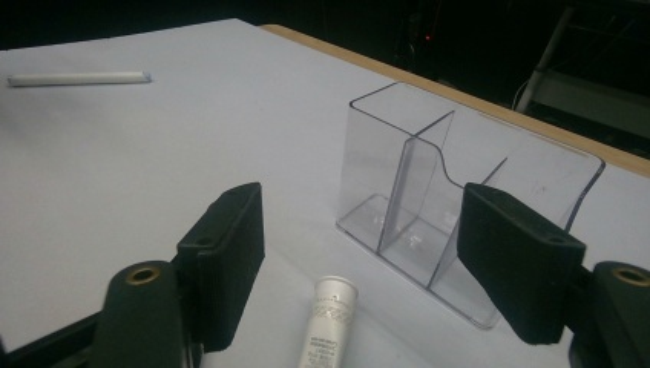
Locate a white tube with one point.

column 325, row 322

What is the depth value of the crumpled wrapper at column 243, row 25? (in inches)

I can't tell, because I don't see any crumpled wrapper.

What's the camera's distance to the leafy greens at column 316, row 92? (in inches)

The camera can't see the leafy greens from here.

